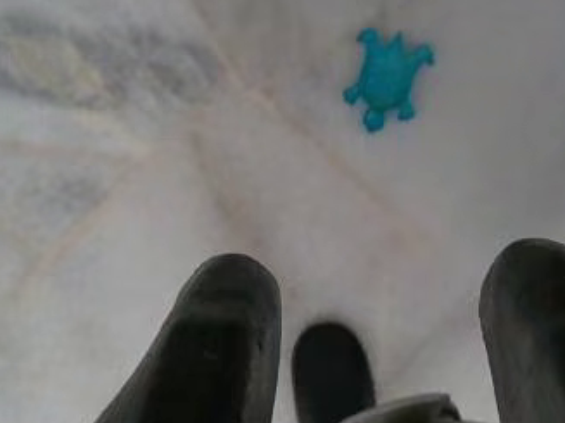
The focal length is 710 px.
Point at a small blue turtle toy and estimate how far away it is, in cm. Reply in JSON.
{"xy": [384, 78], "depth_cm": 63.8}
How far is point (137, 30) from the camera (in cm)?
65.2
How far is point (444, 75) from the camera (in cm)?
65.9
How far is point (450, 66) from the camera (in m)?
0.660
